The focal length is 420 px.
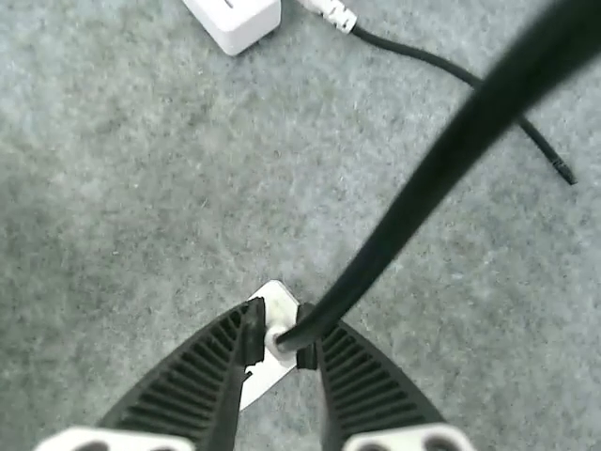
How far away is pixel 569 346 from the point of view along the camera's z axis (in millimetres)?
197

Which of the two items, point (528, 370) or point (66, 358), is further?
point (528, 370)

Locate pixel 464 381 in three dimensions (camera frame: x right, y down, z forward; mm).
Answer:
(68, 69, 189)

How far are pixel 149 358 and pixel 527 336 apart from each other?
0.545 feet

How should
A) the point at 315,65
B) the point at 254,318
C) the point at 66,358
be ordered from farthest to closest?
the point at 315,65, the point at 66,358, the point at 254,318

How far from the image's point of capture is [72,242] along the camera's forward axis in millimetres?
172

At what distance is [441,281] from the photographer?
0.628 ft

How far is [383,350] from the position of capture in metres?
0.18

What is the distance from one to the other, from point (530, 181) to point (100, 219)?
0.19 m

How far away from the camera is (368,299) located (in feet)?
0.61

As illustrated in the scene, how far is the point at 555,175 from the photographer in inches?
7.99

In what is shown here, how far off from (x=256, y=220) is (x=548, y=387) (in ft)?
0.50

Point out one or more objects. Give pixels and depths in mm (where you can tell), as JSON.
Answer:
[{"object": "white outlet block", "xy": [236, 19], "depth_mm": 165}, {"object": "black cord", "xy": [451, 151]}]

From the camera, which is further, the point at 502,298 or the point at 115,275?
the point at 502,298

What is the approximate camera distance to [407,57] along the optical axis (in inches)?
7.78

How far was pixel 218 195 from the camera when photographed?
0.596 ft

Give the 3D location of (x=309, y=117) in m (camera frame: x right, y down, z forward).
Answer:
(0.000, -0.048, 0.190)

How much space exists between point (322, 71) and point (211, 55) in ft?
0.16
